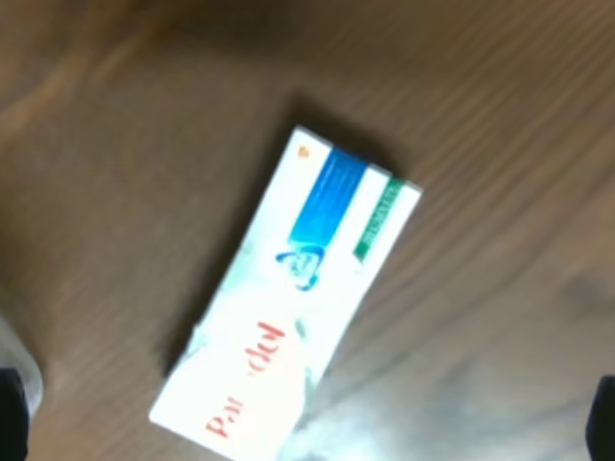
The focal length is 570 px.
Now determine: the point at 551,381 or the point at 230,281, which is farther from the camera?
Of the point at 551,381 and the point at 230,281, the one farther from the camera is the point at 551,381.
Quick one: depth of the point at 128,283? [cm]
The z-distance from the camera to the point at 128,283 is 23.4 cm.
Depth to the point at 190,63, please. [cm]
The scene depth at the point at 190,63 is 22.3 cm.
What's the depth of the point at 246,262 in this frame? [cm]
Along the camera's viewing axis, the point at 246,262 is 20.3 cm out.
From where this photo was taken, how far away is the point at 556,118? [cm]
The point at 556,118 lies at roughly 22.3 cm from the camera.
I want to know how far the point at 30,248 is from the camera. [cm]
The camera sees the point at 30,248 at a depth of 23.3 cm.
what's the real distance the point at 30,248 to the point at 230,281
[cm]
The distance of the point at 30,248 from the point at 230,281 is about 9.1 cm.
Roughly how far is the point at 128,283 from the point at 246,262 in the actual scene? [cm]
Going straight from the point at 128,283 to the point at 246,262 covers 6.1 cm.
